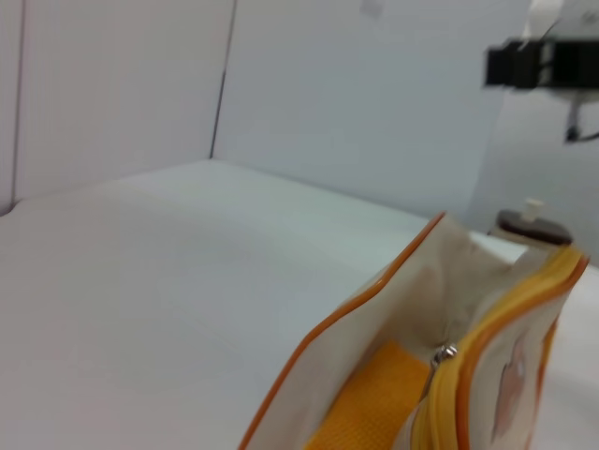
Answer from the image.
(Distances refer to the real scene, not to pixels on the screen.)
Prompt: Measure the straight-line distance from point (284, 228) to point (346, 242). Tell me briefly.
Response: Looks like 2.6 in.

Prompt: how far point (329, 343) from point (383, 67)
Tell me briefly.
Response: It's about 23.7 in.

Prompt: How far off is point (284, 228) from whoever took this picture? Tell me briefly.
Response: Estimated at 23.7 in.

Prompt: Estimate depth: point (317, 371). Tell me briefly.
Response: 10.2 in.

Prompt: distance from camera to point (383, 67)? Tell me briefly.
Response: 30.9 in, roughly.

